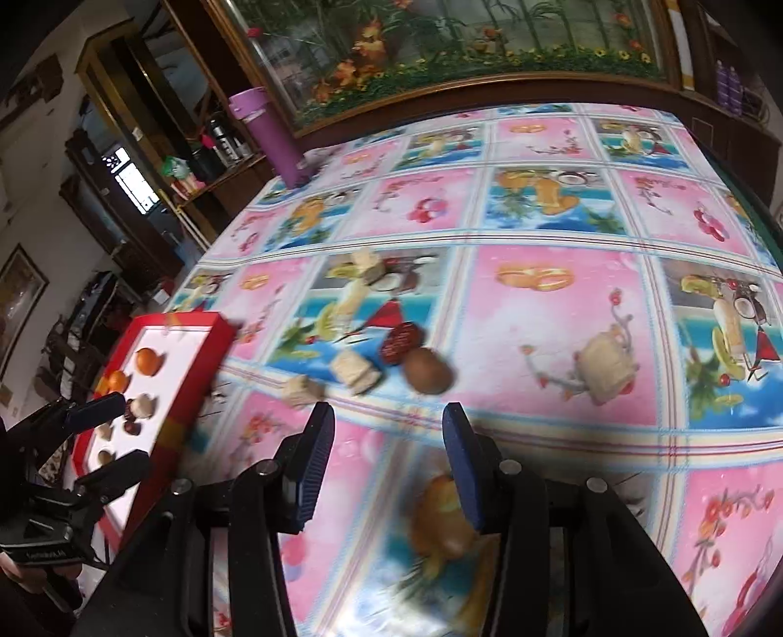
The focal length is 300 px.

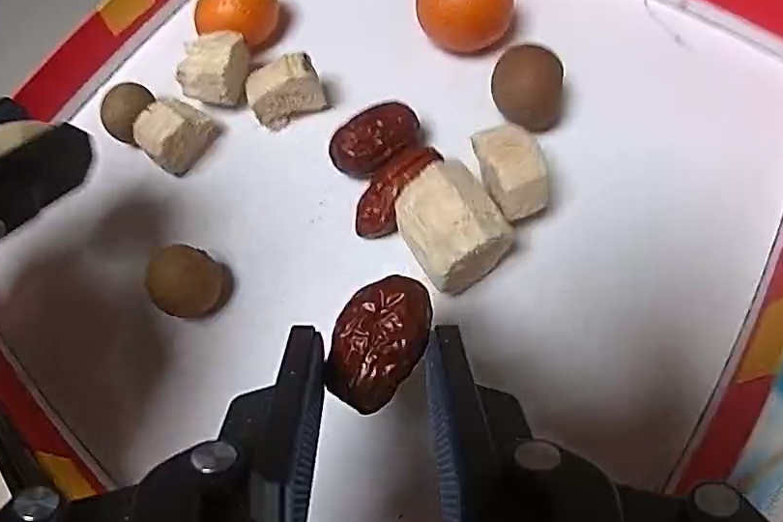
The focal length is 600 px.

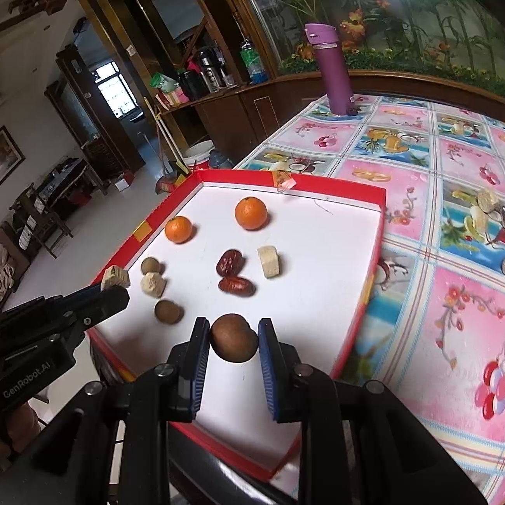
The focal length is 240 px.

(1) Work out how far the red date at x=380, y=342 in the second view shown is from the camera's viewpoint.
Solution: approx. 11.2 centimeters
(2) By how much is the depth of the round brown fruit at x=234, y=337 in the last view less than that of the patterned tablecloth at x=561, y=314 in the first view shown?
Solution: 4.8 centimeters
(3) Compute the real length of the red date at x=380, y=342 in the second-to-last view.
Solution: approx. 2.9 centimeters
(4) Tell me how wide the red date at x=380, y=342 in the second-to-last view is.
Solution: approx. 1.8 centimeters
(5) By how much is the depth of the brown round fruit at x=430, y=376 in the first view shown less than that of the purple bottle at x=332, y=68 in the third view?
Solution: 18.7 centimeters
